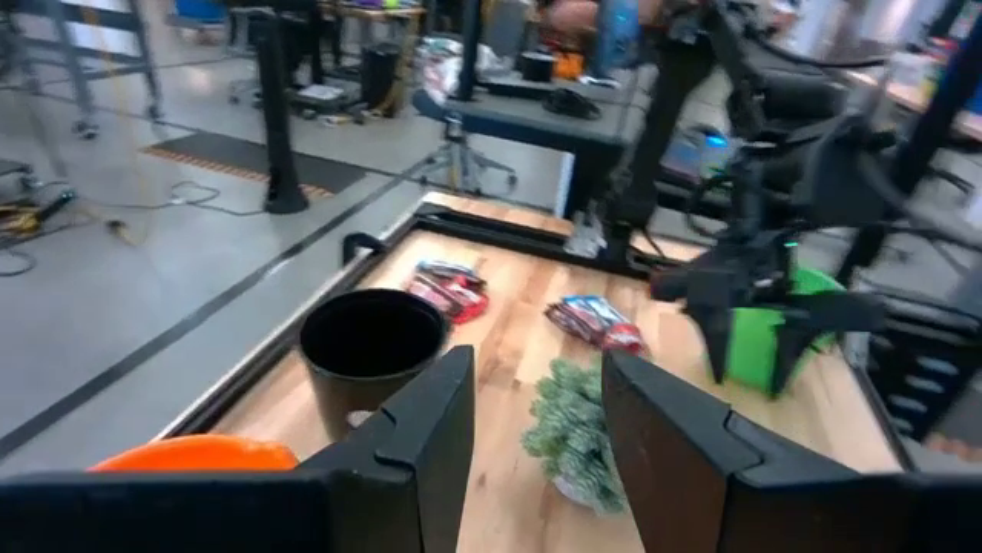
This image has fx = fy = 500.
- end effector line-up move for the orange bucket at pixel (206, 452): 21 centimetres left, 17 centimetres down
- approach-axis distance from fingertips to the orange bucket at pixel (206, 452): 18 centimetres
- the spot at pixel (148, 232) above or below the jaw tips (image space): above
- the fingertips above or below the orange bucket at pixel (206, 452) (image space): above
